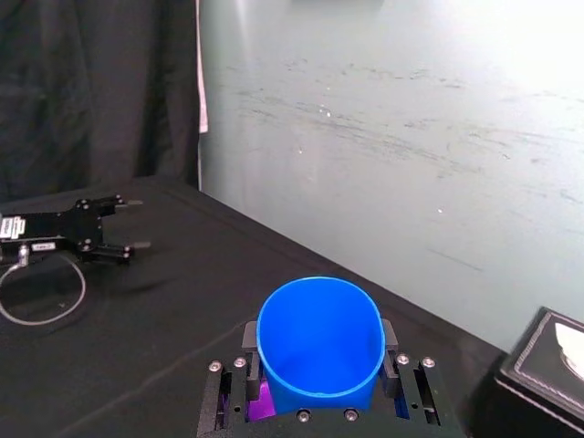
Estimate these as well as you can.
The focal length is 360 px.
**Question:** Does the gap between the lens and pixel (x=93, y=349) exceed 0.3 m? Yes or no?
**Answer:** Yes

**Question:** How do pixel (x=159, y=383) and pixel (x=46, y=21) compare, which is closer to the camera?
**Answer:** pixel (x=159, y=383)

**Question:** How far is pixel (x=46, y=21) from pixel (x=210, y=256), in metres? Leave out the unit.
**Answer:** 0.579

